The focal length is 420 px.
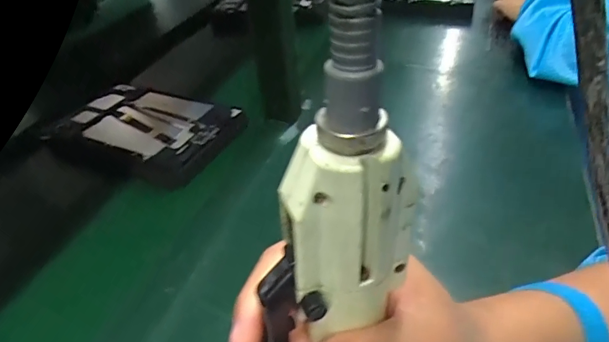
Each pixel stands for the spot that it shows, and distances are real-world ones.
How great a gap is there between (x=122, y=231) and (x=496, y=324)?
1.504 feet

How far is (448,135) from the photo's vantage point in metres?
0.541

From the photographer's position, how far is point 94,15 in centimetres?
95.1

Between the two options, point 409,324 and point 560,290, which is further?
point 560,290

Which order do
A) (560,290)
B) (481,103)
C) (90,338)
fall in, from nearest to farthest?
(560,290) < (90,338) < (481,103)

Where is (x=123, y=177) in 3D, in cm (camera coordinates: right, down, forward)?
(-22.6, 0.8, 53.0)

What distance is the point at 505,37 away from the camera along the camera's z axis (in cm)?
70.0

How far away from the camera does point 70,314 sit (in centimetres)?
52.7

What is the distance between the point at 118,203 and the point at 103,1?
62.4 cm

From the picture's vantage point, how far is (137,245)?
53.5 cm

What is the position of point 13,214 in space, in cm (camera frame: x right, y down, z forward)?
(-48.1, 7.3, 69.9)

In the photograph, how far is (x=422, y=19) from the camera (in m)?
0.806

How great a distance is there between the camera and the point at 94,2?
934 mm

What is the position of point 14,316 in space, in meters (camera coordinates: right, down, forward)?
(-0.349, 0.175, 0.508)

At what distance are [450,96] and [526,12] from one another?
0.192m

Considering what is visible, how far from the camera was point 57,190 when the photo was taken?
699 millimetres

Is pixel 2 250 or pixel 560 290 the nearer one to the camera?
pixel 560 290

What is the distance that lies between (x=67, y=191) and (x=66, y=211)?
0.037 metres

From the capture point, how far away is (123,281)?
0.538 metres

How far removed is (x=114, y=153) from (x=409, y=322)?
18.62 inches

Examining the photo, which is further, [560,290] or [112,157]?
[112,157]

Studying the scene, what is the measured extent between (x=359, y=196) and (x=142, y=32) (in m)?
1.072

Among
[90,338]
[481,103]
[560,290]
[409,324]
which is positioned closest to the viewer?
[409,324]
